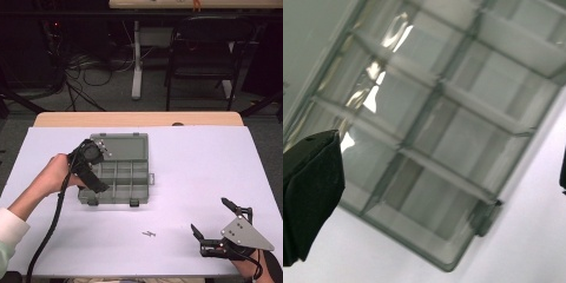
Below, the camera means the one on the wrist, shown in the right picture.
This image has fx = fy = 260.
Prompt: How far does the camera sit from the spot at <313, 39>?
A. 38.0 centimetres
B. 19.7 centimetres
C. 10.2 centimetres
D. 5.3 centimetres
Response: B

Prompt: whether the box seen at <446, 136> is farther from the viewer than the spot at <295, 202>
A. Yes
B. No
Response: A

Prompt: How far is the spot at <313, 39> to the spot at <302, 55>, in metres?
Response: 0.015 metres

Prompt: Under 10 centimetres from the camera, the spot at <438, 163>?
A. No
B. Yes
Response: A

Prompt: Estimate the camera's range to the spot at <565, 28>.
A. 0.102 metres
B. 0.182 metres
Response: B

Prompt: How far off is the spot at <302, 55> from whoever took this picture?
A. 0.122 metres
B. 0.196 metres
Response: B

